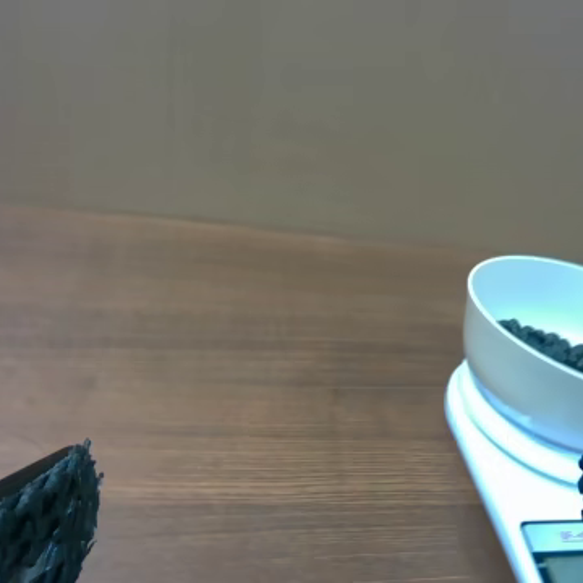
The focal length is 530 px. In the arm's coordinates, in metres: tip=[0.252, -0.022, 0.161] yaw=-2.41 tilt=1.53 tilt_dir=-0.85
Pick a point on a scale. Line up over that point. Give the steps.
Scale: pixel (523, 470)
Going straight down, the gripper lands: below the image
Offset right in the image ≈ 0.128 m
Offset up in the image ≈ 0.156 m
Image right, in the arm's axes = (cos(yaw), sin(yaw)) = (cos(-2.41), sin(-2.41)) = (-0.744, -0.668)
Image up, in the arm's axes = (-sin(yaw), cos(yaw)) = (0.668, -0.744)
Move = offset right × image right + offset up × image up = 0.128 × (-0.744, -0.668) + 0.156 × (0.668, -0.744) = (0.009, -0.202) m
Target = tip + move = (0.252, -0.022) + (0.009, -0.202) = (0.261, -0.224) m
Length of the move = √(0.009² + (-0.202)²) = 0.202 m
Lined up already (within 0.02 m)? 0.202 ≥ 0.02, so no
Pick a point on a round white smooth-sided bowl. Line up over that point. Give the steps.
Round white smooth-sided bowl: pixel (564, 298)
Going straight down, the gripper lands: below the image
Offset right in the image ≈ 0.185 m
Offset up in the image ≈ 0.294 m
Image right, in the arm's axes = (cos(yaw), sin(yaw)) = (cos(-2.41), sin(-2.41)) = (-0.744, -0.668)
Image up, in the arm's axes = (-sin(yaw), cos(yaw)) = (0.668, -0.744)
Move = offset right × image right + offset up × image up = 0.185 × (-0.744, -0.668) + 0.294 × (0.668, -0.744) = (0.059, -0.342) m
Target = tip + move = (0.252, -0.022) + (0.059, -0.342) = (0.311, -0.364) m
Length of the move = √(0.059² + (-0.342)²) = 0.347 m
Lined up already (within 0.02 m)? 0.347 ≥ 0.02, so no
